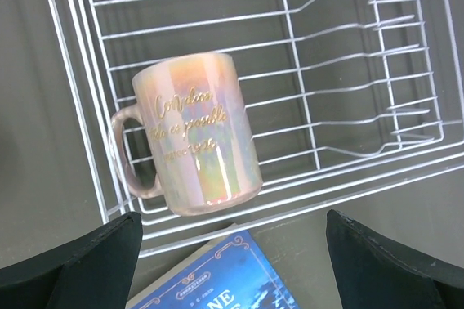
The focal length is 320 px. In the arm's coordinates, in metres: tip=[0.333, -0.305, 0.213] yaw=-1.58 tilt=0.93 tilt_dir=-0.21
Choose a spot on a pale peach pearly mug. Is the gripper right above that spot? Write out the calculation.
Pale peach pearly mug: at (189, 108)
Spot straight below the gripper: (202, 208)
Error right in the image: about -0.011 m
Error up in the image: about 0.073 m
Image right, in the arm's axes = (cos(yaw), sin(yaw)) = (cos(-1.58), sin(-1.58)) = (-0.009, -1.000)
Image up, in the arm's axes = (-sin(yaw), cos(yaw)) = (1.000, -0.009)
Move = error right * image right + error up * image up = -0.011 * (-0.009, -1.000) + 0.073 * (1.000, -0.009) = (0.073, 0.010) m
Target = tip + move = (0.333, -0.305) + (0.073, 0.010) = (0.406, -0.295) m
Distance to move = sqrt(0.073^2 + 0.010^2) = 0.074 m
Lined up (within 0.02 m)? 0.074 >= 0.02, so no
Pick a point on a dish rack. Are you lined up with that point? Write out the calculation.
Dish rack: at (361, 108)
Spot straight below the gripper: (202, 208)
Error right in the image: about 0.207 m
Error up in the image: about 0.110 m
Image right, in the arm's axes = (cos(yaw), sin(yaw)) = (cos(-1.58), sin(-1.58)) = (-0.009, -1.000)
Image up, in the arm's axes = (-sin(yaw), cos(yaw)) = (1.000, -0.009)
Move = error right * image right + error up * image up = 0.207 * (-0.009, -1.000) + 0.110 * (1.000, -0.009) = (0.108, -0.208) m
Target = tip + move = (0.333, -0.305) + (0.108, -0.208) = (0.441, -0.513) m
Distance to move = sqrt(0.108^2 + (-0.208)^2) = 0.234 m
Lined up (within 0.02 m)? 0.234 >= 0.02, so no
